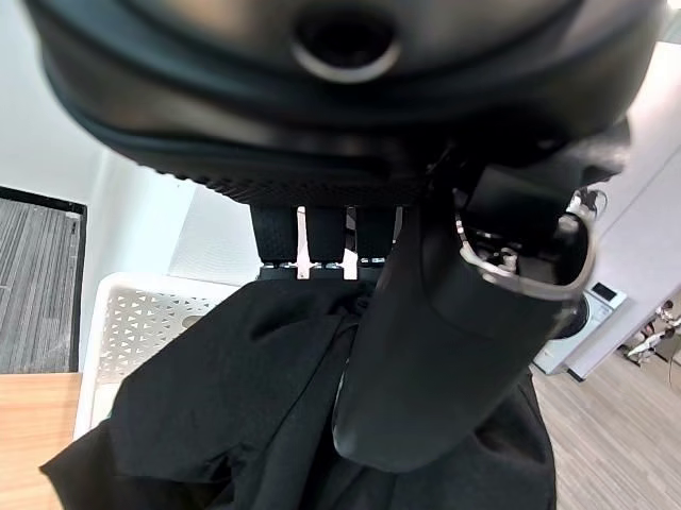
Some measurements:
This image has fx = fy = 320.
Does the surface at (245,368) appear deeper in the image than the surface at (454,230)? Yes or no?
Yes
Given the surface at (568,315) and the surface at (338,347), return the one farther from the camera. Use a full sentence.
Seen from the camera, of the surface at (568,315) and the surface at (338,347) the further one is the surface at (338,347).
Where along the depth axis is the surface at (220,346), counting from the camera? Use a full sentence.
The camera is separated from the surface at (220,346) by 4.6 in.
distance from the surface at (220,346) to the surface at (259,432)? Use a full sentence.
The Euclidean distance from the surface at (220,346) to the surface at (259,432) measures 1.3 in.
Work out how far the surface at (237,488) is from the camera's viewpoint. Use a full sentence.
The distance between the lens and the surface at (237,488) is 4.2 in.
